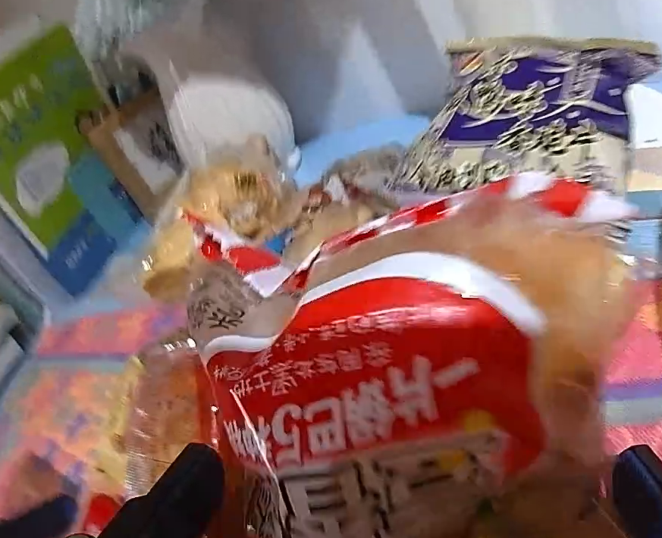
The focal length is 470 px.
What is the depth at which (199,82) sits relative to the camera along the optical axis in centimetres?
30.8

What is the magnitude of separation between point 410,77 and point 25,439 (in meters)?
0.387

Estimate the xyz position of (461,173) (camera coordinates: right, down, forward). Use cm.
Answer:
(5.1, -3.9, 17.8)

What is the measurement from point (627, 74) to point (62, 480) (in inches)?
13.43

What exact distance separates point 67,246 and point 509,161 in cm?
43.2

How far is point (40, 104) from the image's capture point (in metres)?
0.390

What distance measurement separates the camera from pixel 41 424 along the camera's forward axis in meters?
0.268

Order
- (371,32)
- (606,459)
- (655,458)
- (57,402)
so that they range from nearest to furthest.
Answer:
(655,458)
(606,459)
(57,402)
(371,32)

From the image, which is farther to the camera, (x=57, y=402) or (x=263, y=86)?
(x=263, y=86)

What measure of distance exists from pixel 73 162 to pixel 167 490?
0.453 metres

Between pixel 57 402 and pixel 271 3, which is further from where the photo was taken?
pixel 271 3

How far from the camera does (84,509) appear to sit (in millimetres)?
186

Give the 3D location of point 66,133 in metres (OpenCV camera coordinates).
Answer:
(-0.284, -0.146, 0.421)

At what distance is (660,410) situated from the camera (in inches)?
3.89

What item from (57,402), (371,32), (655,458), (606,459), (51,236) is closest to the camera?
(655,458)

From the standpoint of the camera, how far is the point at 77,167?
436mm

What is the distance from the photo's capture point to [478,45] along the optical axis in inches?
8.11

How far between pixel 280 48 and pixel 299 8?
0.136 feet

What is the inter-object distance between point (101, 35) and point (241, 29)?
12.8 cm

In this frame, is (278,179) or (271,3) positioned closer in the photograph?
(278,179)

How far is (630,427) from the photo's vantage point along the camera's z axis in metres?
0.101

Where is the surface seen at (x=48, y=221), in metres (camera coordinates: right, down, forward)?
(-0.289, -0.054, 0.408)

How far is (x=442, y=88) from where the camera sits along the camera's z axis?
0.323 metres
